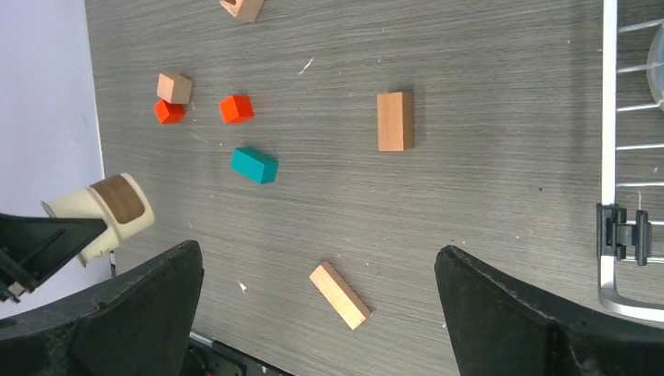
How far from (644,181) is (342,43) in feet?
0.897

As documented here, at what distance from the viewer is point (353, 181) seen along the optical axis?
0.410 metres

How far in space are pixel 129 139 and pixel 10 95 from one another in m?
0.192

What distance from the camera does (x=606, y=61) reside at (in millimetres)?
230

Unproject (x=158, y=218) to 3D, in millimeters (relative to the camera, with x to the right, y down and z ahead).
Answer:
(-265, 46, 605)

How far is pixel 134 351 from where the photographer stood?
0.094 m

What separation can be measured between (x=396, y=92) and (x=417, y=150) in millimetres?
57

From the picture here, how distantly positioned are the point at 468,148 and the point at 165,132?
16.45 inches

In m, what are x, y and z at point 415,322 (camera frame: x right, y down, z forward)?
(0.083, 0.135, 0.395)

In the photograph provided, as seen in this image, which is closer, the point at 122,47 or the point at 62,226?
the point at 62,226

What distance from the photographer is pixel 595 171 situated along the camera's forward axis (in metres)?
0.296

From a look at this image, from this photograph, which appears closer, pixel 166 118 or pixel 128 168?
pixel 166 118

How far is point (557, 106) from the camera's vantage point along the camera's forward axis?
0.997 feet

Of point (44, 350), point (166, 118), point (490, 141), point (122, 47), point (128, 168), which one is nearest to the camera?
point (44, 350)

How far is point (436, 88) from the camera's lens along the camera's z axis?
1.152 ft

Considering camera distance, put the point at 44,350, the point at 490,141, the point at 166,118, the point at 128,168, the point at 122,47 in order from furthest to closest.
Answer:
the point at 128,168 > the point at 122,47 > the point at 166,118 > the point at 490,141 > the point at 44,350

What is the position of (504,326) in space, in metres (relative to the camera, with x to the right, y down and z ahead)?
(0.040, 0.032, 0.092)

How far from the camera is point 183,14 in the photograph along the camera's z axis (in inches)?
19.98

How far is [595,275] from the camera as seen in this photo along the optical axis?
305 millimetres

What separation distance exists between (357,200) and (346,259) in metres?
0.068

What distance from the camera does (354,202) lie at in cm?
41.3

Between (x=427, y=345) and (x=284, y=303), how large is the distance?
18.2 centimetres

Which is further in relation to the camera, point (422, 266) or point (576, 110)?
point (422, 266)
